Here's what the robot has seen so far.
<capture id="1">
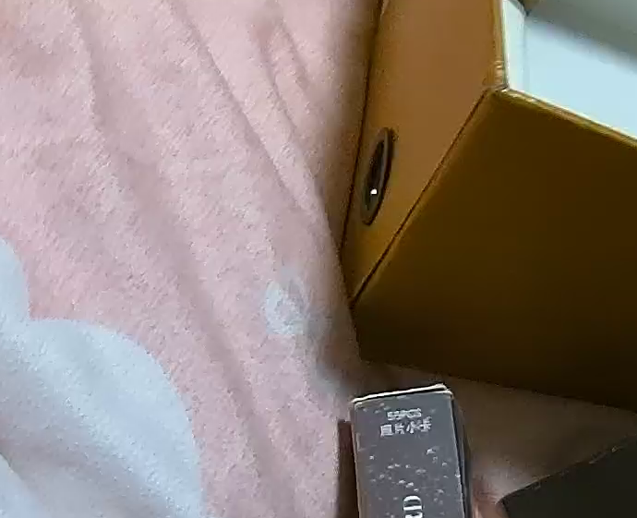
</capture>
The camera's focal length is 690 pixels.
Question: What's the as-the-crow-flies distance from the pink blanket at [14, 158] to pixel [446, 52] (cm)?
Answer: 9.5 cm.

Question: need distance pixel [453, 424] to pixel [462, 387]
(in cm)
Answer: 6.0 cm.

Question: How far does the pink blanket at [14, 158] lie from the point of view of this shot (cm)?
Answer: 13.4 cm.

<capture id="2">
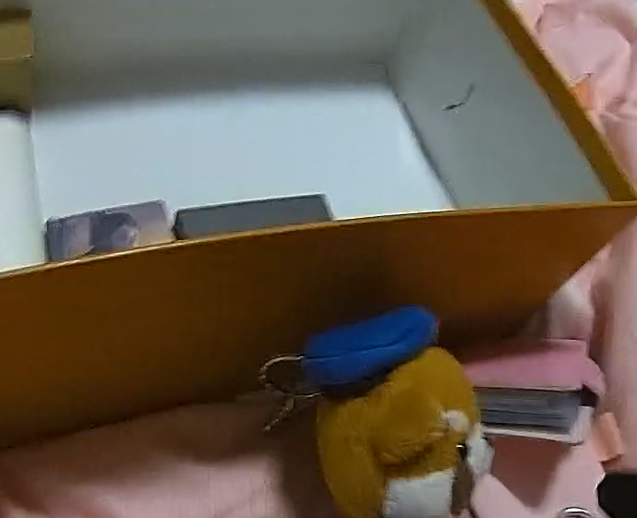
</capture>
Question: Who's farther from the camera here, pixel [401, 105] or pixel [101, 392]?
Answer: Pixel [401, 105].

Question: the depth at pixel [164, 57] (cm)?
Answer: 39.8 cm.

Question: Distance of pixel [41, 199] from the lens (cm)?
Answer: 32.7 cm.

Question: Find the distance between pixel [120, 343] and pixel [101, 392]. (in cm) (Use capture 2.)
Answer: 3.4 cm.

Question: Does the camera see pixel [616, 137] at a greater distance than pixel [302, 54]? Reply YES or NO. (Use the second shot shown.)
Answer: NO.

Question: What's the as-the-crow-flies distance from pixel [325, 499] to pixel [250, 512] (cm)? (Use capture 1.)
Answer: 2.0 cm.

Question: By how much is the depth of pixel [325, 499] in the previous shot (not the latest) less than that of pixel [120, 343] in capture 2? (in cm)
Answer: 8.0 cm.

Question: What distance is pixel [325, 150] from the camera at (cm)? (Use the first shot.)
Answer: 21.6 cm.

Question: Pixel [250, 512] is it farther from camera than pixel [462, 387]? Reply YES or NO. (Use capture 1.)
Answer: NO.

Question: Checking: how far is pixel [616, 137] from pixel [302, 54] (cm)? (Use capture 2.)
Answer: 20.1 cm.

